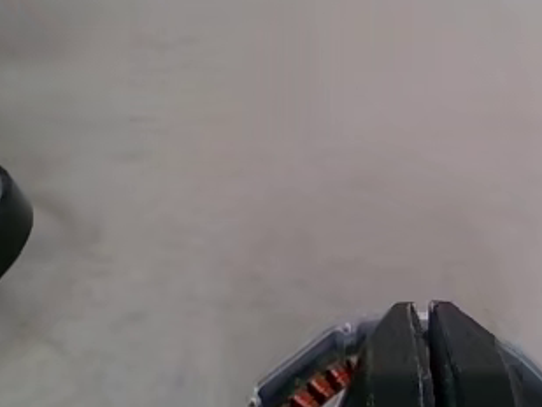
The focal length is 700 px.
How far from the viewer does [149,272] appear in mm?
241

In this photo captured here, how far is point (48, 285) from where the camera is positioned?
242mm

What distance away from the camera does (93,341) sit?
0.226 meters

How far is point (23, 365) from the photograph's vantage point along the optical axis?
222mm

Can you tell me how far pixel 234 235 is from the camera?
24.9cm

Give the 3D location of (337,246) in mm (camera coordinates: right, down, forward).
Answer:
(24, 15, 240)

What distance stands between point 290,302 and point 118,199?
0.082 m

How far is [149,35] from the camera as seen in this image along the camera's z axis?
337 mm

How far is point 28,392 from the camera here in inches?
8.48

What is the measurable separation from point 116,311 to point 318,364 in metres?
0.098

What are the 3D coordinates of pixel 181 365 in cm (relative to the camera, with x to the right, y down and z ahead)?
(-2.7, 5.0, 21.6)

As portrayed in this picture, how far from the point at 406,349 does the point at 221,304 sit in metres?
0.152

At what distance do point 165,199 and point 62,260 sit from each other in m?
0.043

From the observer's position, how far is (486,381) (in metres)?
0.075

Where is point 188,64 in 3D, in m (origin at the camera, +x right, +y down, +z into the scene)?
(-0.036, -0.063, 0.320)

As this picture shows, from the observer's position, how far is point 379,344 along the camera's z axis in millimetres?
84
